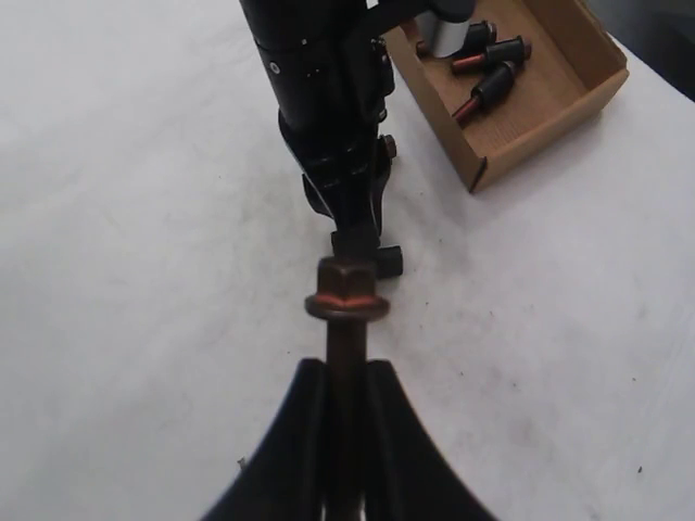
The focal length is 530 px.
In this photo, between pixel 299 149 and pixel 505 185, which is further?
pixel 505 185

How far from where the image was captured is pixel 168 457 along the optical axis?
1.052 ft

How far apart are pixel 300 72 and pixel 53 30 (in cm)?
28.3

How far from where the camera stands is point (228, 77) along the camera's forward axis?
1.318 ft

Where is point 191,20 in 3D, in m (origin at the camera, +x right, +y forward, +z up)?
(-0.121, 0.418, 0.163)

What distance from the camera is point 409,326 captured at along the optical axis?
341 millimetres

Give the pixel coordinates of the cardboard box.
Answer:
[547, 114]

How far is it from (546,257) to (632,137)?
0.356 feet

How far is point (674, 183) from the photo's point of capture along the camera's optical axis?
372 millimetres

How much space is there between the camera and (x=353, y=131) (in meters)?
0.26

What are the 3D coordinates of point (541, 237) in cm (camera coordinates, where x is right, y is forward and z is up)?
(12.2, 35.7, -0.1)

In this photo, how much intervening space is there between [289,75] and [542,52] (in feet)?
0.84

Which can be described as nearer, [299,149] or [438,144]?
[299,149]

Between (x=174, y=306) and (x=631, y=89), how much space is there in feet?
1.14

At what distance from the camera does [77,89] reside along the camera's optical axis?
39.1cm

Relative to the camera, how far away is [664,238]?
360mm

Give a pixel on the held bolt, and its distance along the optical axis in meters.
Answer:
(345,292), 0.116 meters

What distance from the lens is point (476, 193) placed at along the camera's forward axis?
0.36 meters
